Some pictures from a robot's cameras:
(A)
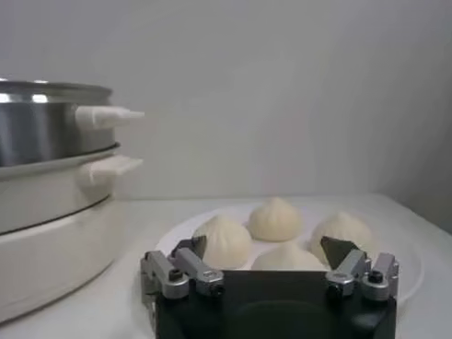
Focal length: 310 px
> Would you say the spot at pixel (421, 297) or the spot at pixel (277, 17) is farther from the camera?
the spot at pixel (277, 17)
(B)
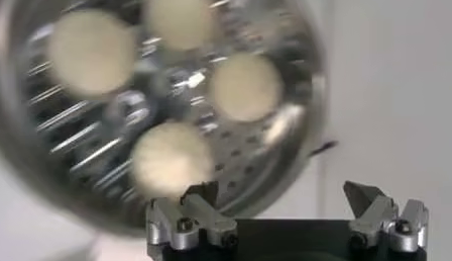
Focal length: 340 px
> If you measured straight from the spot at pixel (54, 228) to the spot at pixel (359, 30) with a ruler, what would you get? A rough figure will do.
55 centimetres
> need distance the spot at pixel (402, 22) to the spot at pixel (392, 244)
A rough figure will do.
58 centimetres
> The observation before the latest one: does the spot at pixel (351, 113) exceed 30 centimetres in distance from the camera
yes
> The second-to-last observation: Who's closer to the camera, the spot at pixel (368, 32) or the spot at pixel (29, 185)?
the spot at pixel (29, 185)
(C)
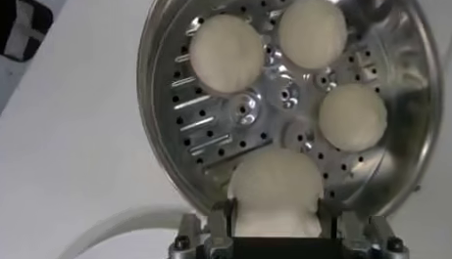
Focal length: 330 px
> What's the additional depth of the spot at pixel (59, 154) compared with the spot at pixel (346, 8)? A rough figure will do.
10 centimetres
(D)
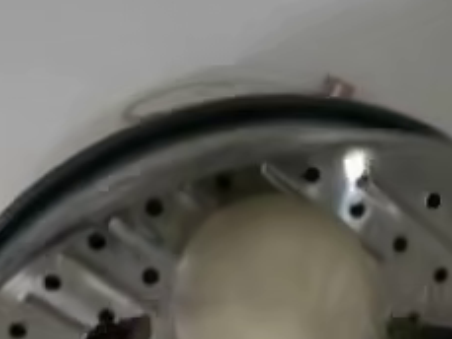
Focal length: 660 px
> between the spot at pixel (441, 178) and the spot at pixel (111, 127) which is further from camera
the spot at pixel (111, 127)
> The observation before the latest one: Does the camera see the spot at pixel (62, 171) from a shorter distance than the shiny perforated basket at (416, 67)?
no
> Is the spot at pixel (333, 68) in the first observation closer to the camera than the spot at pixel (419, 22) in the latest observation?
no
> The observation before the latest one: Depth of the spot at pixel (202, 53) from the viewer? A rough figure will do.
33 centimetres
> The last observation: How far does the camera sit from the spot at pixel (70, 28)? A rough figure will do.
37 centimetres
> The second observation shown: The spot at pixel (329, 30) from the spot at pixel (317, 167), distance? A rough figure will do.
23 centimetres
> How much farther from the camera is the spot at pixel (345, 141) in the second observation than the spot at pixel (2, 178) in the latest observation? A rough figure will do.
16 centimetres
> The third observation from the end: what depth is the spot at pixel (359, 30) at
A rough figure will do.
57 centimetres
